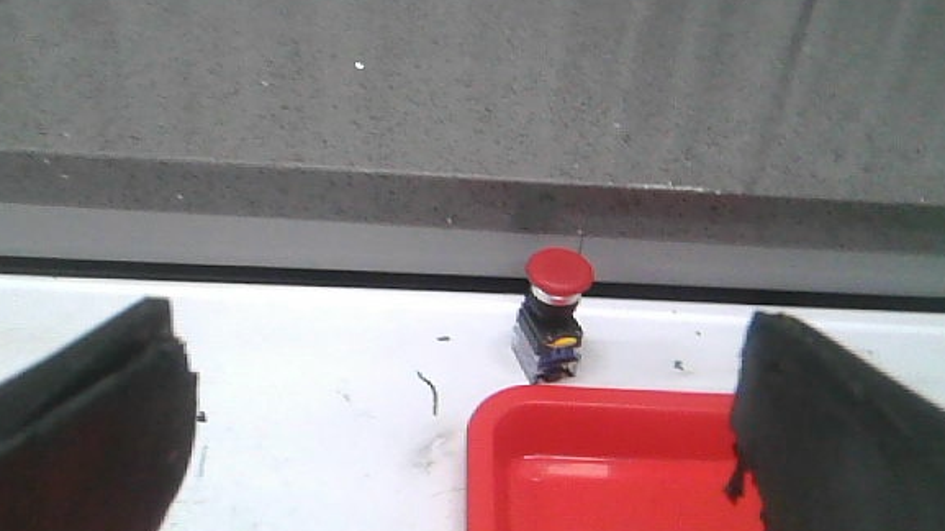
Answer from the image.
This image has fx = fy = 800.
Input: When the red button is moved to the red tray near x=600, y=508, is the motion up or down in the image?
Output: Down
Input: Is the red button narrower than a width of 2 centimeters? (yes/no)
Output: No
